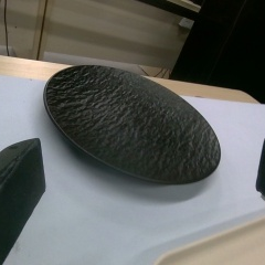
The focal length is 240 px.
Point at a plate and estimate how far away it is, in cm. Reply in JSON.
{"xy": [130, 125], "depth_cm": 27.5}
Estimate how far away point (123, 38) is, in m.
1.57
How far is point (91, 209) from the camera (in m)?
0.18
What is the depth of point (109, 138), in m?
0.24
